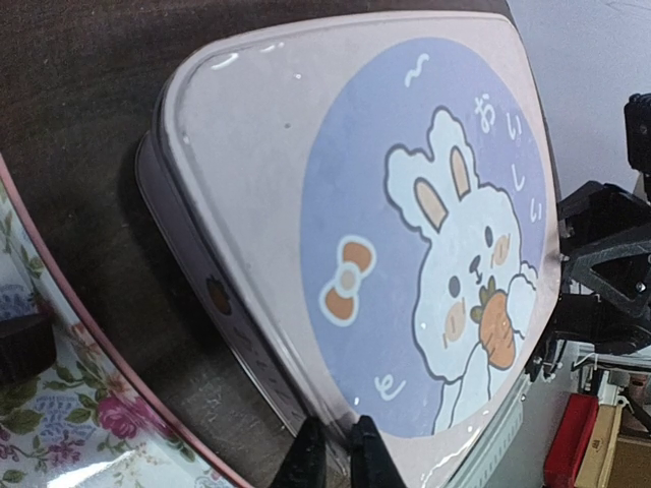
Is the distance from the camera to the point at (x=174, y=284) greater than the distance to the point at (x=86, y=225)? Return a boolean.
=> true
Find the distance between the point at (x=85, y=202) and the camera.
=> around 94 mm
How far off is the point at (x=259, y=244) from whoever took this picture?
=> around 75 mm
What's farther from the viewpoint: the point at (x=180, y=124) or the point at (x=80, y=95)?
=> the point at (x=80, y=95)
